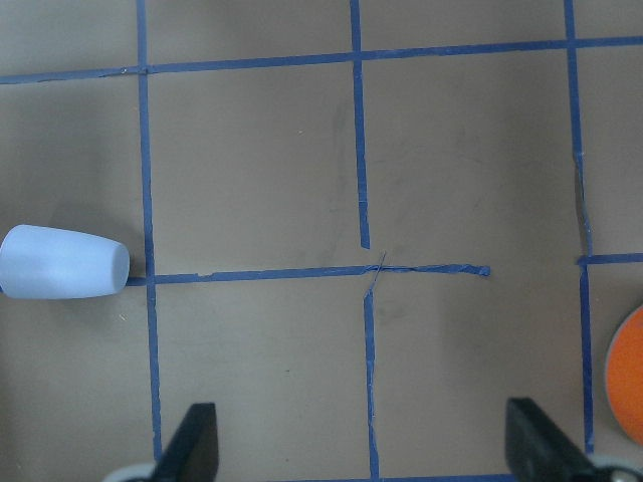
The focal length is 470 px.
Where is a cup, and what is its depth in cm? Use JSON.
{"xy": [47, 263], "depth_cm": 45.7}
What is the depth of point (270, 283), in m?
0.521
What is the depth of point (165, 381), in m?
0.526
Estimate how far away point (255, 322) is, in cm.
52.2
